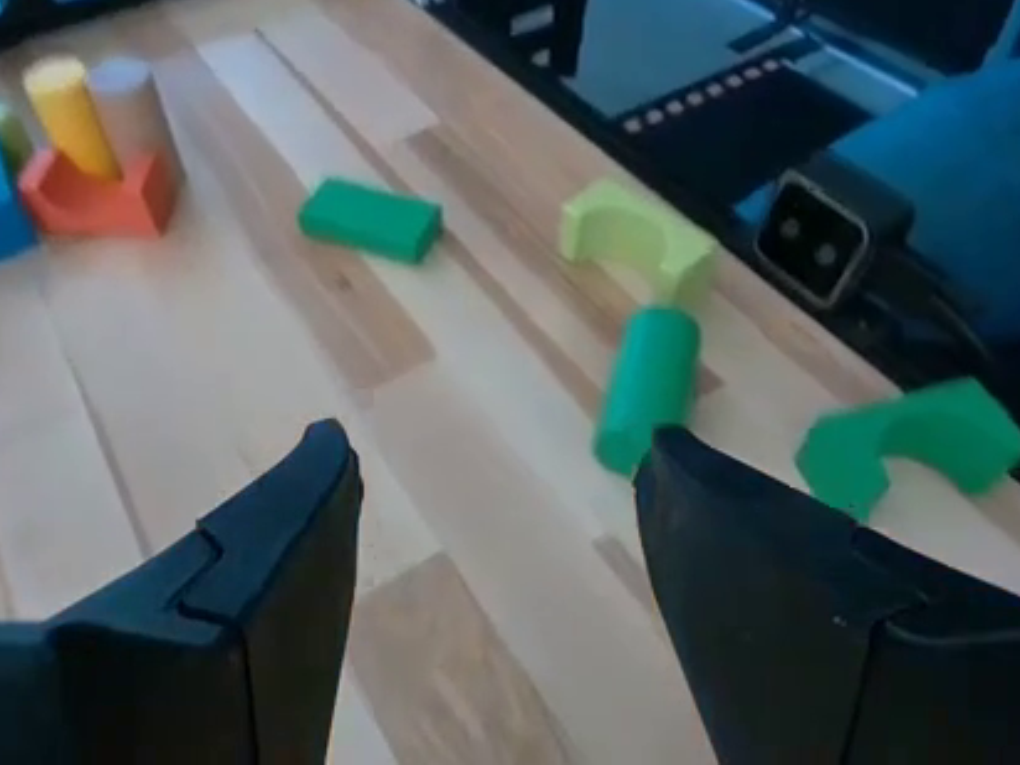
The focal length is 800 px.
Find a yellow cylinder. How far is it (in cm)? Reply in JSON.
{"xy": [58, 75], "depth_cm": 36.7}
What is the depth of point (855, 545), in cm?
7.0
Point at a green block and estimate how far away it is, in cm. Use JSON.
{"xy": [377, 221], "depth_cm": 36.2}
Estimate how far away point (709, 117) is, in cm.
178.4
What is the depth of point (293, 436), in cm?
30.5
